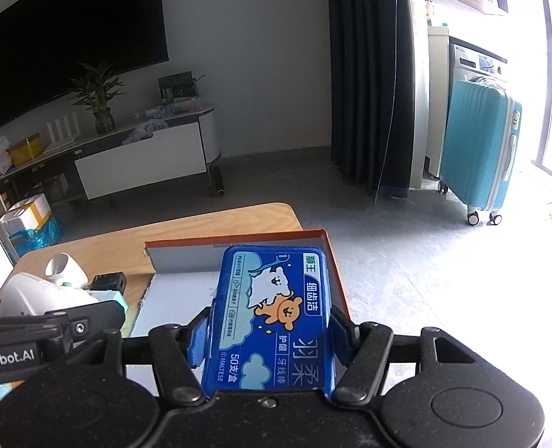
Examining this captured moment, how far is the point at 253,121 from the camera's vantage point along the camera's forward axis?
157.9 centimetres

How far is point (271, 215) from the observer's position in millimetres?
461

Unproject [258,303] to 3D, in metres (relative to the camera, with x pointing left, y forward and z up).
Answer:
(0.008, 0.118, -0.034)

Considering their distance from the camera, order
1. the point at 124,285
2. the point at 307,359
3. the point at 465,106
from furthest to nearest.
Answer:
1. the point at 465,106
2. the point at 124,285
3. the point at 307,359

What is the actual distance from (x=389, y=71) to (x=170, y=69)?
1.104m

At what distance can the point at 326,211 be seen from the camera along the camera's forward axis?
1.212m

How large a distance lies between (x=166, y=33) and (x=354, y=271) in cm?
148.6

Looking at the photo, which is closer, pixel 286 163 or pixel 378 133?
pixel 378 133

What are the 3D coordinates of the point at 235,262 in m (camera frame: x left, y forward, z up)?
(0.019, 0.133, -0.018)

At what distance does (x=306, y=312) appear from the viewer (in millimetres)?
115

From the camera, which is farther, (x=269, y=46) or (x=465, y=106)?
(x=269, y=46)

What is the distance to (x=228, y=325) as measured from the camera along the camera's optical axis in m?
0.111

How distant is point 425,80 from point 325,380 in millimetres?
1342

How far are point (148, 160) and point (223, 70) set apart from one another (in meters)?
0.675

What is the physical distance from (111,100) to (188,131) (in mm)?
686

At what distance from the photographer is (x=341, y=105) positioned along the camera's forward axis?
1404mm

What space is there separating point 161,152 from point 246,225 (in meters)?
0.864

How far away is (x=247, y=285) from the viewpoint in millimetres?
124

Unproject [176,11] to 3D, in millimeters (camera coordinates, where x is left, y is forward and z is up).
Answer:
(517, 1134, 1161)

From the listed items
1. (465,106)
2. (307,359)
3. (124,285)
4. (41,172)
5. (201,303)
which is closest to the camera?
(307,359)

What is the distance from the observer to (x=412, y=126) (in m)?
1.059

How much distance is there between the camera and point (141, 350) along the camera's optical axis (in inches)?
3.14
